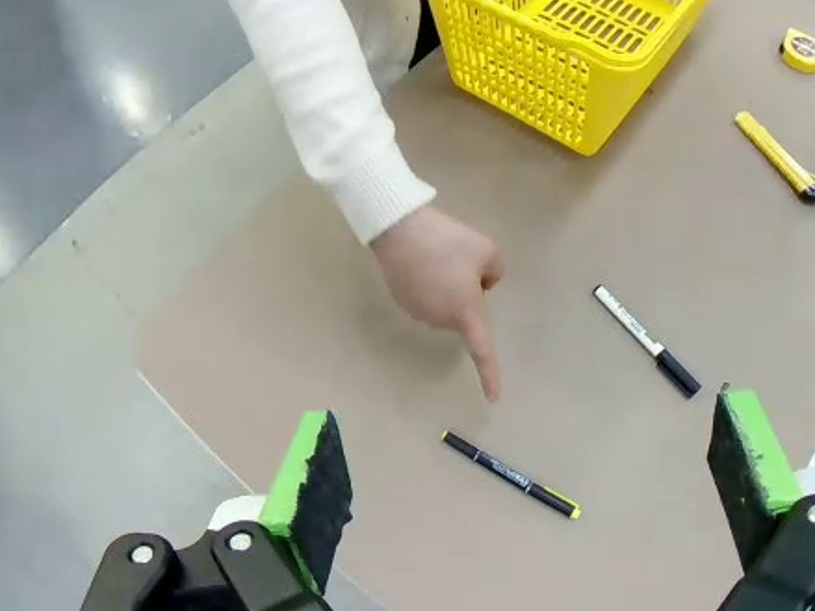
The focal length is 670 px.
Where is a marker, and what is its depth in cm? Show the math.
Pixel: (665, 361)
Endpoints: (596, 287), (695, 393)
Size in the image = sqrt((695 - 596)**2 + (393 - 287)**2) = 145 px
True size ~ 13.8 cm
Distance from the camera = focal length * true size / size in the image = 670 * 13.8 / 145 = 63.8 cm
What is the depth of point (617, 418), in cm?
57.4
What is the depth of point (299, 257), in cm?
64.7
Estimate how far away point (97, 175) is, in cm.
177.2
